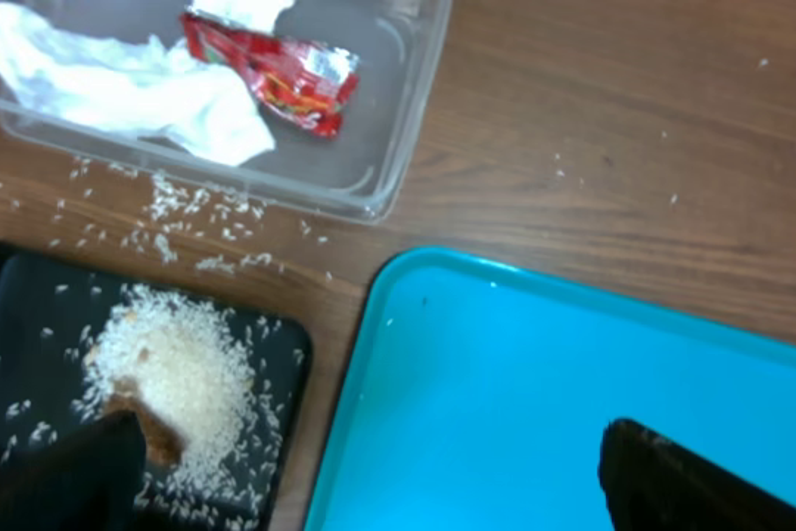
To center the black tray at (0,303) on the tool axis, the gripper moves 291 mm left and 115 mm down.
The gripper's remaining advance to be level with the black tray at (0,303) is 247 mm.
